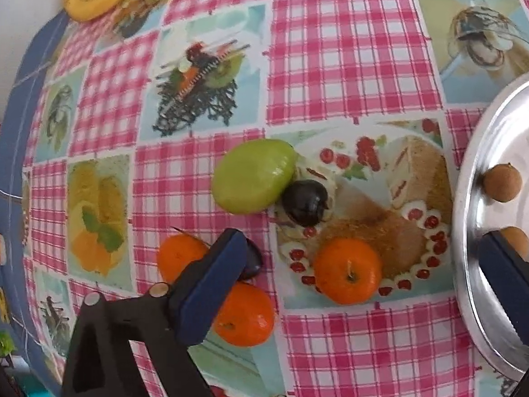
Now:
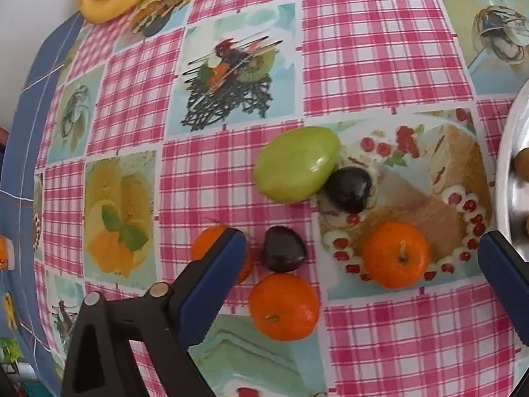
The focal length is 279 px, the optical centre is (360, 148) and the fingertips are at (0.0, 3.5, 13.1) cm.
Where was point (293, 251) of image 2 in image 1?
[251, 260]
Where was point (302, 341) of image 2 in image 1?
[260, 346]
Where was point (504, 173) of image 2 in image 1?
[465, 190]
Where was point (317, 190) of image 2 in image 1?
[273, 202]
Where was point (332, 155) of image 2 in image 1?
[286, 168]
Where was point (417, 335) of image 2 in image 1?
[373, 348]
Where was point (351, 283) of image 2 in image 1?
[307, 294]
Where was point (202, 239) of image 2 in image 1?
[169, 243]
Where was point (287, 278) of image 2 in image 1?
[243, 286]
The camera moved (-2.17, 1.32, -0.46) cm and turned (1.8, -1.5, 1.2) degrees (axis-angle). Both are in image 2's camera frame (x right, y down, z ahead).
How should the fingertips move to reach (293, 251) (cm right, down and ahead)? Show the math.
Match in image 1: (251, 260)
Lens distortion: too large to triangulate
Estimated depth ≈ 14.8 cm
Right of the camera ≈ -3.8 cm
Down from the camera ≈ 5.8 cm
From the fingertips = (right, down, depth) - fingertips = (-3.8, 5.8, 14.8) - (0.0, 3.5, 13.1) = (-3.8, 2.3, 1.7) cm
Between the fingers? no
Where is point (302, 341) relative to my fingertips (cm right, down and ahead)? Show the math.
Match in image 1: (260, 346)
Lens distortion: too large to triangulate
Estimated depth ≈ 14.4 cm
Right of the camera ≈ -3.7 cm
Down from the camera ≈ 12.2 cm
From the fingertips = (right, down, depth) - fingertips = (-3.7, 12.2, 14.4) - (0.0, 3.5, 13.1) = (-3.7, 8.7, 1.3) cm
Between the fingers? no
